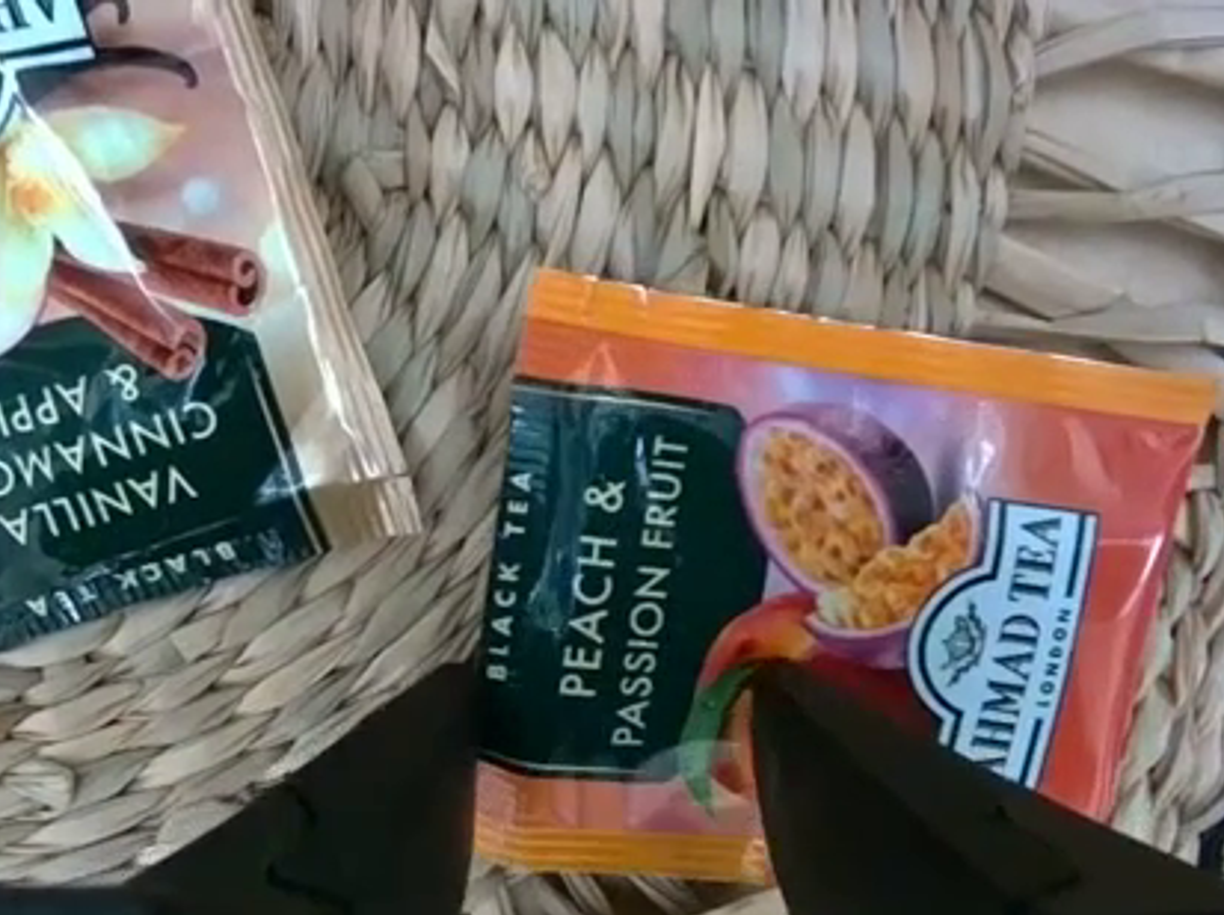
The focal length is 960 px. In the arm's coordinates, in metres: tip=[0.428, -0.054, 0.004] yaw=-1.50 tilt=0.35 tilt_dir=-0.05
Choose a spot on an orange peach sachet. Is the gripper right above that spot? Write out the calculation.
Orange peach sachet: pixel (840, 605)
Going straight down, the gripper lands at: (621, 709)
Offset right in the image ≈ 0.023 m
Offset up in the image ≈ 0.011 m
Image right, in the arm's axes = (cos(yaw), sin(yaw)) = (cos(-1.50), sin(-1.50)) = (0.071, -0.997)
Image up, in the arm's axes = (-sin(yaw), cos(yaw)) = (0.997, 0.071)
Move = offset right × image right + offset up × image up = 0.023 × (0.071, -0.997) + 0.011 × (0.997, 0.071) = (0.013, -0.022) m
New position = tip + move = (0.428, -0.054) + (0.013, -0.022) = (0.441, -0.076) m
Distance to move = √(0.013² + (-0.022)²) = 0.026 m
Lined up (within 0.02 m)? 0.026 ≥ 0.02, so no
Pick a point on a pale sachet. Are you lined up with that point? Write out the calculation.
Pale sachet: pixel (28, 309)
Going straight down, the gripper lands at: (621, 709)
Offset right in the image ≈ -0.061 m
Offset up in the image ≈ 0.042 m
Image right, in the arm's axes = (cos(yaw), sin(yaw)) = (cos(-1.50), sin(-1.50)) = (0.071, -0.997)
Image up, in the arm's axes = (-sin(yaw), cos(yaw)) = (0.997, 0.071)
Move = offset right × image right + offset up × image up = -0.061 × (0.071, -0.997) + 0.042 × (0.997, 0.071) = (0.038, 0.064) m
New position = tip + move = (0.428, -0.054) + (0.038, 0.064) = (0.466, 0.010) m
Distance to move = √(0.038² + 0.064²) = 0.074 m
Lined up (within 0.02 m)? 0.074 ≥ 0.02, so no
